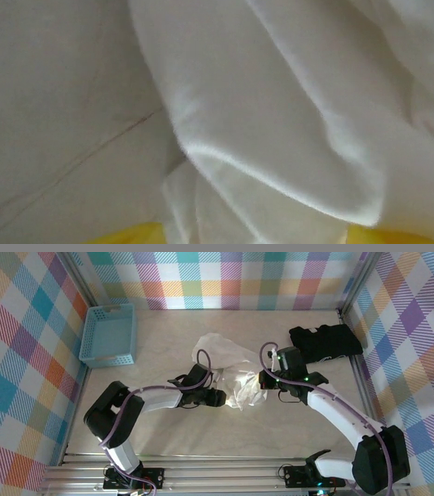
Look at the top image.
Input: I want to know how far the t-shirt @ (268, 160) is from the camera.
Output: ~8.6cm
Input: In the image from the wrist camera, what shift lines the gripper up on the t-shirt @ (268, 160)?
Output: Right 0.3cm and up 2.3cm
